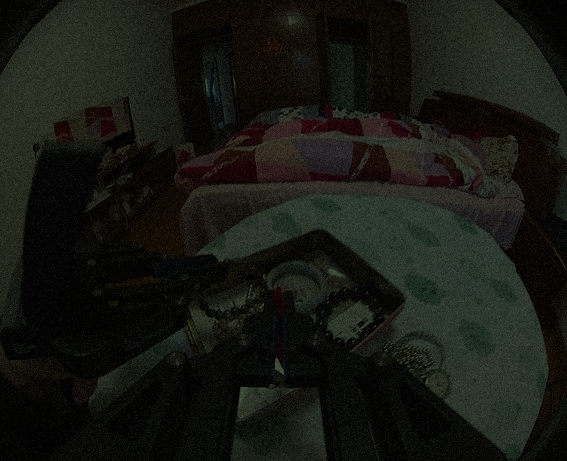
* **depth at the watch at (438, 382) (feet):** 0.4
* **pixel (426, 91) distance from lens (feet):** 6.2
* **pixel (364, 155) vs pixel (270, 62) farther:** pixel (270, 62)
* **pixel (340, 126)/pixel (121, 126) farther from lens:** pixel (121, 126)
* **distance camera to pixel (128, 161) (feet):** 5.0
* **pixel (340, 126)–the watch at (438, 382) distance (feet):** 3.7
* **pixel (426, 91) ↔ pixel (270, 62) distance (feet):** 7.3
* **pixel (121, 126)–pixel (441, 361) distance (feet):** 8.0
